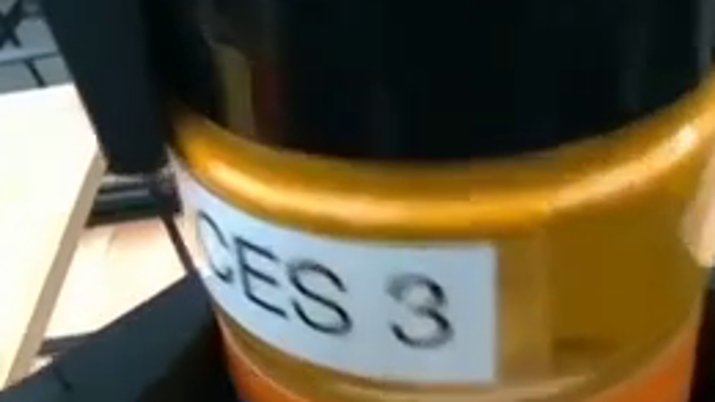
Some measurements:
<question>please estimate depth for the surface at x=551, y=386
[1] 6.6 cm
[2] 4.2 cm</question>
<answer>[1]</answer>
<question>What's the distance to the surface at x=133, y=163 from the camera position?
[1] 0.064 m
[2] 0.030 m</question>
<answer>[1]</answer>
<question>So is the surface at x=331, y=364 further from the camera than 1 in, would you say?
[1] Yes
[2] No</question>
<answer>[1]</answer>
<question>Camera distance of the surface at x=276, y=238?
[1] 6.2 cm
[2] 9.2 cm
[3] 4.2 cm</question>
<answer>[1]</answer>
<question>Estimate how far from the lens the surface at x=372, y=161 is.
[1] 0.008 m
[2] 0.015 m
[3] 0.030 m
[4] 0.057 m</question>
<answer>[4]</answer>
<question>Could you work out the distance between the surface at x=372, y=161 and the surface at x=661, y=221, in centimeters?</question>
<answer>2.1 cm</answer>
